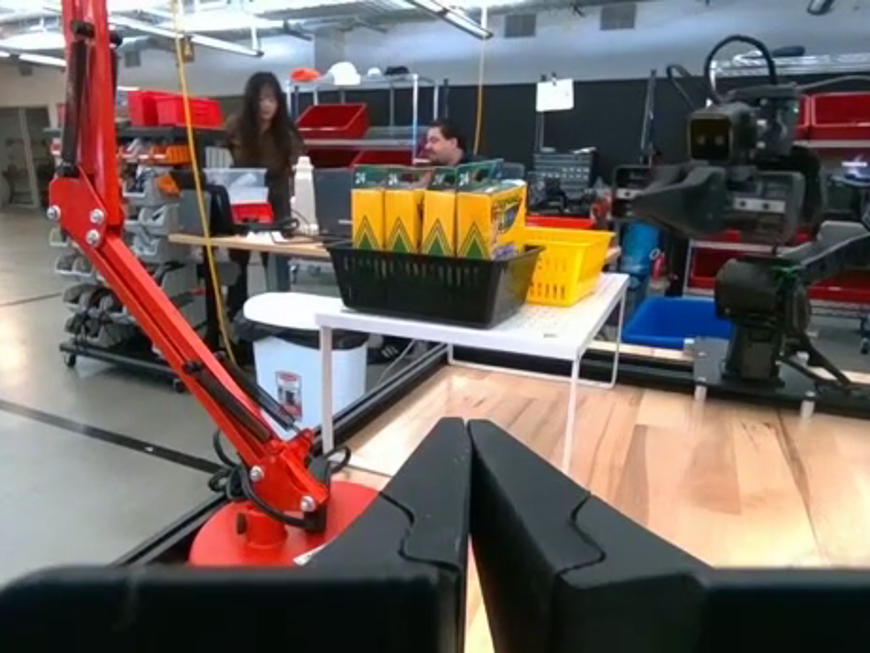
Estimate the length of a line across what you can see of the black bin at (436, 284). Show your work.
True span ~ 5.0 cm
Edge pixels: (432, 322), (434, 256)
Span in the image = sqrt((434 - 432)**2 + (322 - 256)**2) = 66 px
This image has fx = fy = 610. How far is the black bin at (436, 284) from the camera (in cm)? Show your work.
Distance = focal length * true span / span in the image = 610 * 5.0 / 66 = 46.2 cm
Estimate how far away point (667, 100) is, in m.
4.100
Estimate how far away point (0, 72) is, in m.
5.245
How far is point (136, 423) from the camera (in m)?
2.602
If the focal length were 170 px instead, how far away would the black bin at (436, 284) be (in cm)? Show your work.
Distance = focal length * true span / span in the image = 170 * 5.0 / 66 = 12.9 cm
